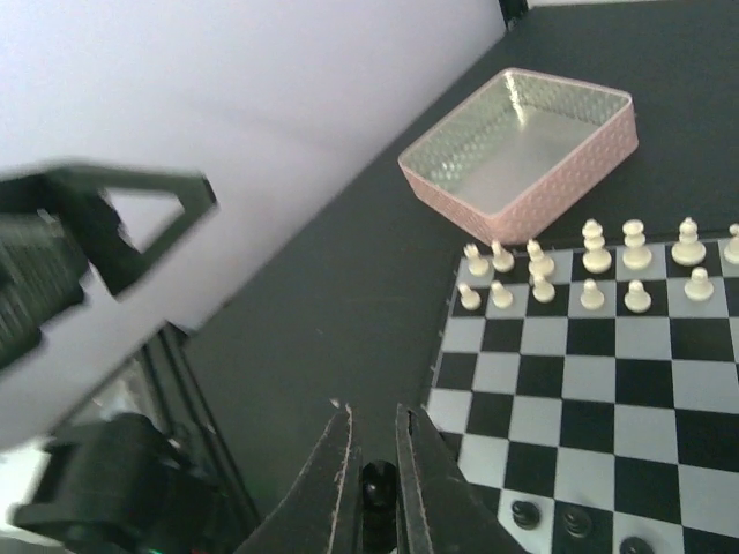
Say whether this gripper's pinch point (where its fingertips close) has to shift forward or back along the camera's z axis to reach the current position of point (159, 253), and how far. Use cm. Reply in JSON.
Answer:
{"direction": "forward", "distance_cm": 10.6}

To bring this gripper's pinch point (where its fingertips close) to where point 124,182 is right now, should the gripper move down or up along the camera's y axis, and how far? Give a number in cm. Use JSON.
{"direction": "up", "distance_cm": 7.4}

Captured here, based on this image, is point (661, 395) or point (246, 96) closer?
point (661, 395)

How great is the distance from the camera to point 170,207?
57.5 centimetres

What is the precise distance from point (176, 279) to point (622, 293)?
1.759ft

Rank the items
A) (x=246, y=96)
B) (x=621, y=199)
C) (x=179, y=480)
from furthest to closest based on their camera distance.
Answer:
(x=246, y=96)
(x=621, y=199)
(x=179, y=480)

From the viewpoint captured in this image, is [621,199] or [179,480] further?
[621,199]

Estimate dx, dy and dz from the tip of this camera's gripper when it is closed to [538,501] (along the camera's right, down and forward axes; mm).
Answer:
(103, 102, 176)

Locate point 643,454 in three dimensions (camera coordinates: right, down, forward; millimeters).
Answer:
(162, 102, 260)

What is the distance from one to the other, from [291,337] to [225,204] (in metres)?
0.232

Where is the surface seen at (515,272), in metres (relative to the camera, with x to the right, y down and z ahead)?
(0.127, -0.004, 0.379)

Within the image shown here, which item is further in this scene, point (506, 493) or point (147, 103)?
point (147, 103)

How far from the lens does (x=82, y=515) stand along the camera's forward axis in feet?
0.920

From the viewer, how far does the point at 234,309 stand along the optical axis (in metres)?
0.579

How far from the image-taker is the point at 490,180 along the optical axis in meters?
0.485

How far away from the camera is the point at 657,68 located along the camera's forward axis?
469 millimetres

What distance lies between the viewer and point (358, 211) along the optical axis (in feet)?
1.888

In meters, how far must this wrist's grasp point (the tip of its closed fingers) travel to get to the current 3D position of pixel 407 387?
0.296

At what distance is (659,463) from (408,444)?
25.3 centimetres

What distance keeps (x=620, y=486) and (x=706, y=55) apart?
43.6 cm

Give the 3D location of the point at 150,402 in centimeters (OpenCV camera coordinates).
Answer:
(-25.6, 14.8, 53.7)

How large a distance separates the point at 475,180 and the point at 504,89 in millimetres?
122

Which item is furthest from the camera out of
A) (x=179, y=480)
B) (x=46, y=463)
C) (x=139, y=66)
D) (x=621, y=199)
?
(x=139, y=66)

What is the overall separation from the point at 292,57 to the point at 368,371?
420 mm

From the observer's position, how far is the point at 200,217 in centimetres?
19.3

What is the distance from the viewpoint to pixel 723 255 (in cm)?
30.4

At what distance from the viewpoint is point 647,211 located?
371mm
